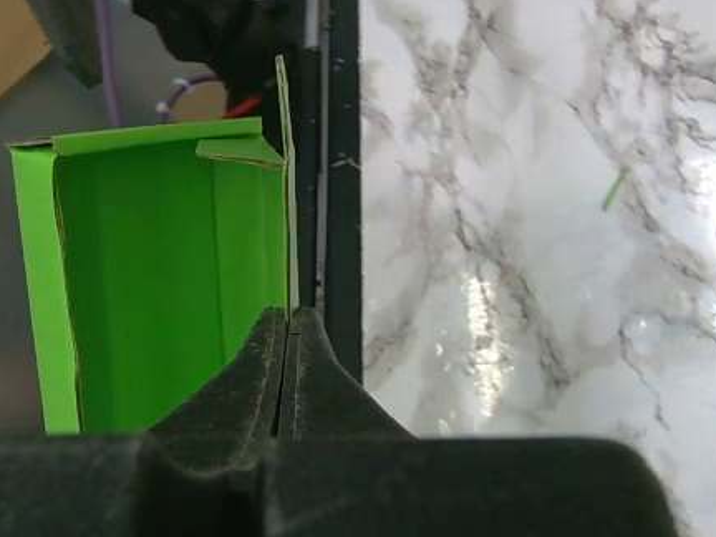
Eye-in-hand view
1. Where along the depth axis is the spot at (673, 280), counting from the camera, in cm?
33.9
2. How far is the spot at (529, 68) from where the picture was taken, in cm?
42.3
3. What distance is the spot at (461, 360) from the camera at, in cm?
37.5
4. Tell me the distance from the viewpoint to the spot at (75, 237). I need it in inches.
7.0
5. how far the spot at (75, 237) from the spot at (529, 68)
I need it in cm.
33.4
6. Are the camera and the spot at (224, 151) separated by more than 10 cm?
yes
